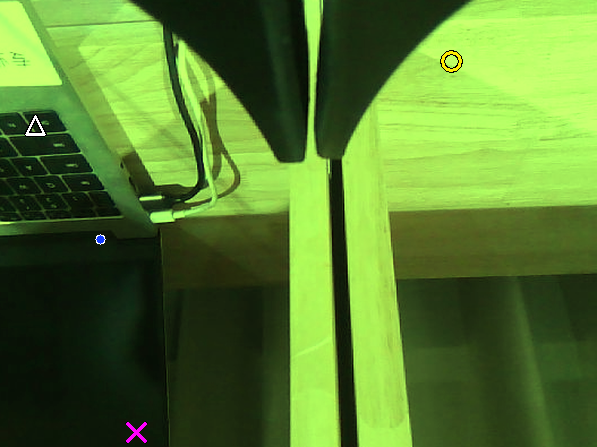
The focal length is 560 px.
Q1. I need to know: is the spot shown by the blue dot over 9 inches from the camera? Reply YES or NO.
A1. YES

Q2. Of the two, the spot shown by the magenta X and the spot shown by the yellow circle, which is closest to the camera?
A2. the spot shown by the yellow circle

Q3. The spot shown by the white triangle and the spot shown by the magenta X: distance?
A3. 9.2 inches

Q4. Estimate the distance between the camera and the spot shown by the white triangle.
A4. 13.3 inches

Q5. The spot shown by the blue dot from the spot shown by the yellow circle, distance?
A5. 11.6 inches

